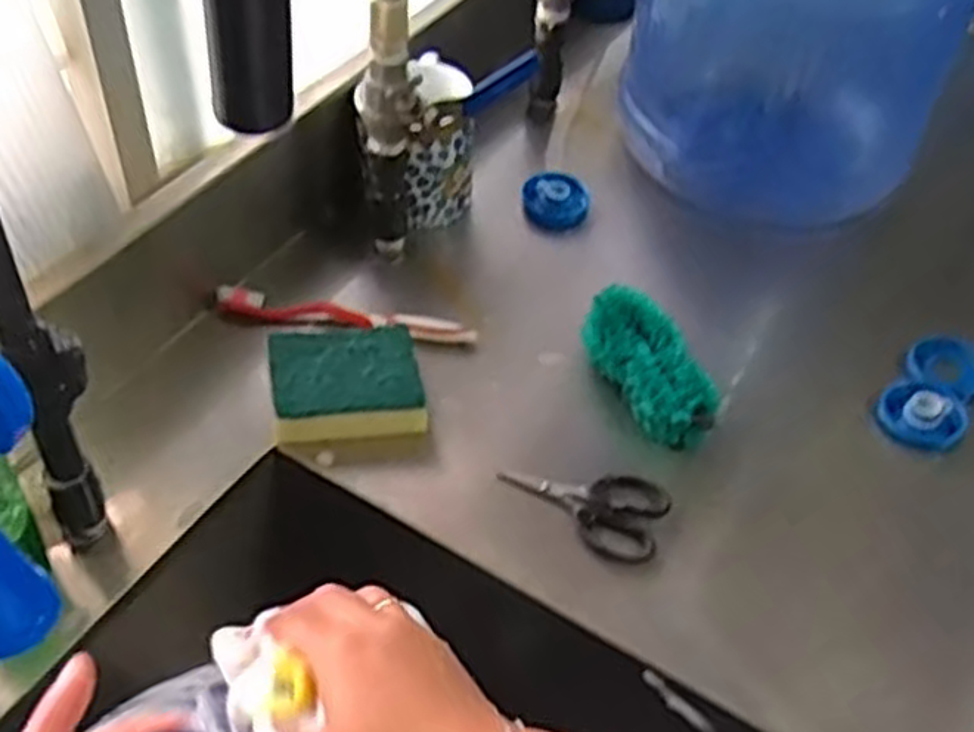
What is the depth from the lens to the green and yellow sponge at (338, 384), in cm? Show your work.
Edges: (270, 390), (425, 390)
Real size across the view ≈ 10.4 cm
Size in the image = 425 - 270 = 155 px
Focal length ≈ 1010 px
Distance = focal length * real size / size in the image = 1010 * 10.4 / 155 = 67.8 cm
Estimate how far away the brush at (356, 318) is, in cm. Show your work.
Edges: (215, 299), (476, 341)
Real size across the view ≈ 19.1 cm
Size in the image = sqrt((476 - 215)^2 + (341 - 299)^2) = 264 px
Distance = focal length * real size / size in the image = 1010 * 19.1 / 264 = 73.1 cm
